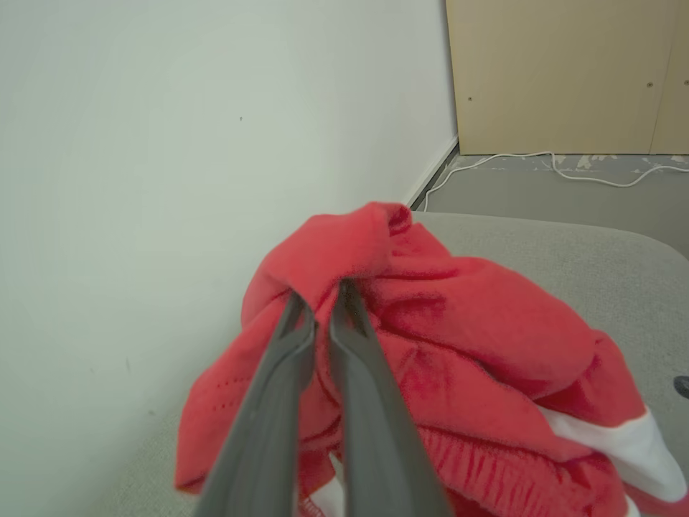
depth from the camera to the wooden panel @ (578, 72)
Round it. ~100 centimeters
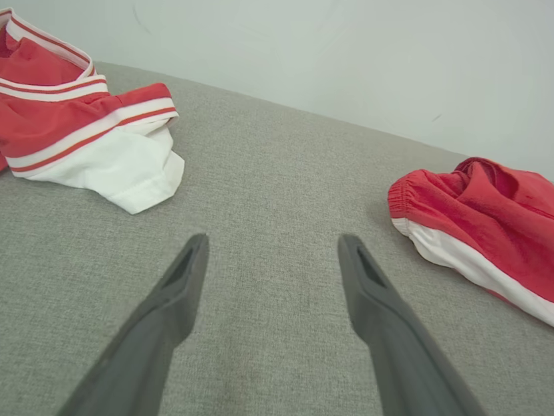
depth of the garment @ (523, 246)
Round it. ~25 centimeters
